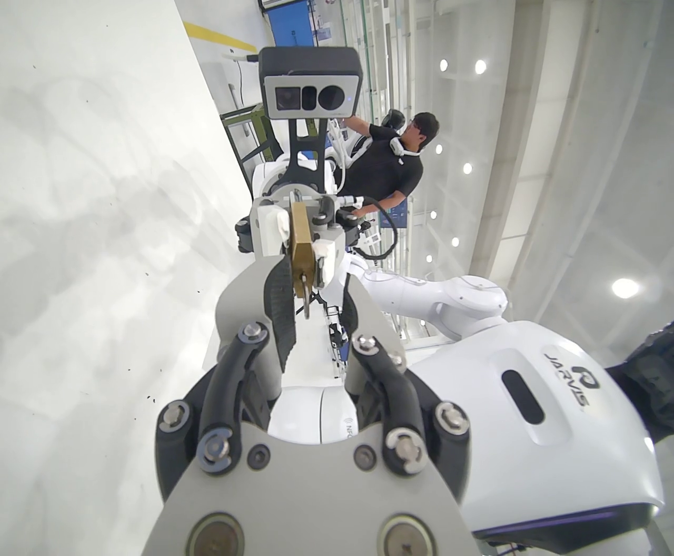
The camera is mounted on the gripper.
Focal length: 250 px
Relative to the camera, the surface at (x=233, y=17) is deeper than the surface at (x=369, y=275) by 8 feet.
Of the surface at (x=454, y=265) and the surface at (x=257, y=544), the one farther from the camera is the surface at (x=454, y=265).
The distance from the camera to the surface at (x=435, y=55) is 14 feet.
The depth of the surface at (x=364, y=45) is 15 feet.
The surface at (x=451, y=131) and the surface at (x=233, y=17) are 13 feet apart.
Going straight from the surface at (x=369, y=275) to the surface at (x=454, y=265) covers 18 feet.
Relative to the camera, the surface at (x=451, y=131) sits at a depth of 15 feet.
